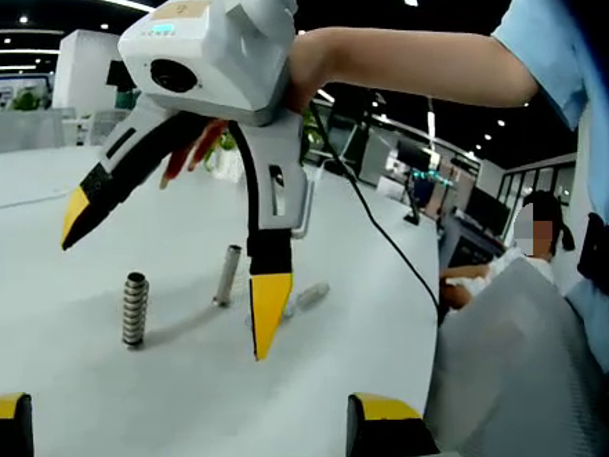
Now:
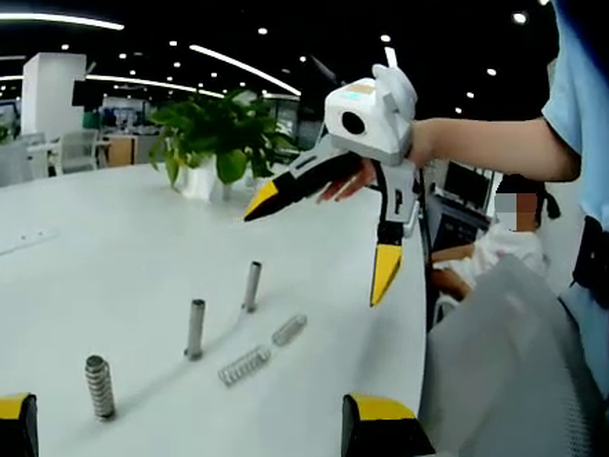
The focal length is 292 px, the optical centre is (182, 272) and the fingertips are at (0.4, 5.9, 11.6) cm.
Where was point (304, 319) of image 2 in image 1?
[327, 288]
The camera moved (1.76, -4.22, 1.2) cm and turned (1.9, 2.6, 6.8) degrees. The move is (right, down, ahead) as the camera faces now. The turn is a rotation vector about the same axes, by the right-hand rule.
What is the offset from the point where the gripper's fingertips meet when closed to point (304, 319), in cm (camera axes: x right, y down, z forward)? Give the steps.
Same point in image 1: (327, 288)
Lens distortion: too large to triangulate
Estimated depth: about 29.9 cm
Right of the camera: about 13.4 cm
Down from the camera: about 5.2 cm
Offset = (right, down, depth) - fingertips = (13.4, 5.2, 29.9) - (0.4, 5.9, 11.6) = (13.0, -0.7, 18.3) cm
Would closing now pinch that exact spot? no
